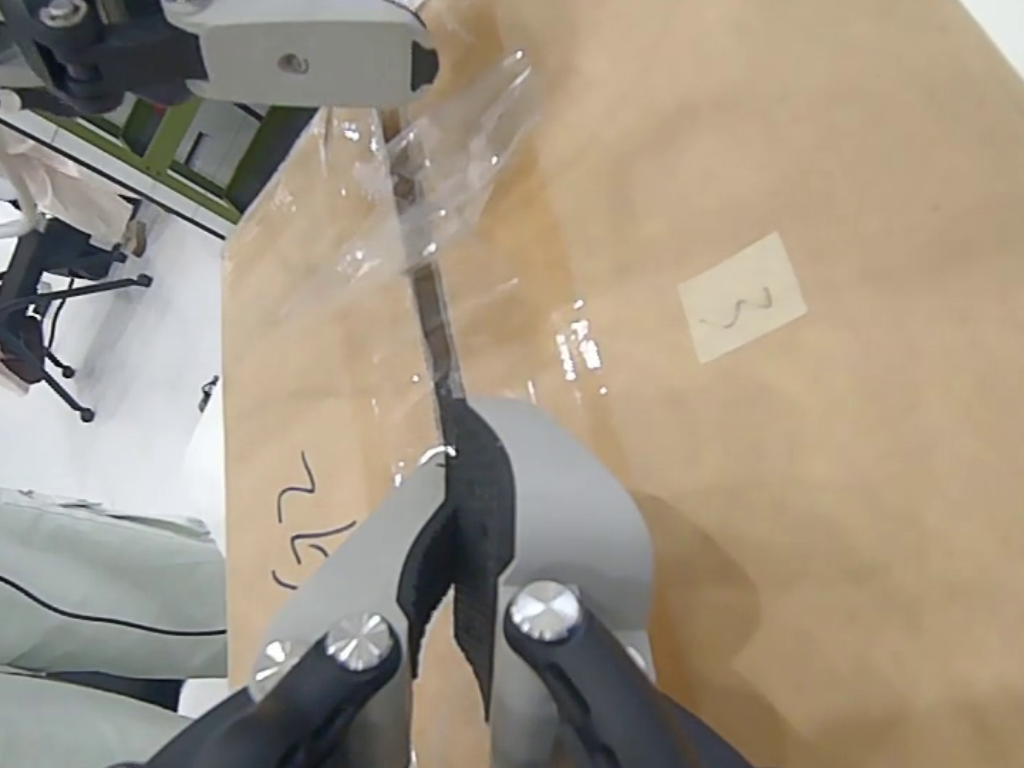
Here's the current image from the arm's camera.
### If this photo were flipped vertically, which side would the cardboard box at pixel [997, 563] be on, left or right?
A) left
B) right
B

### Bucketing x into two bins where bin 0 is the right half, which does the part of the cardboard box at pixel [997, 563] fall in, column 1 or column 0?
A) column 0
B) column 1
A

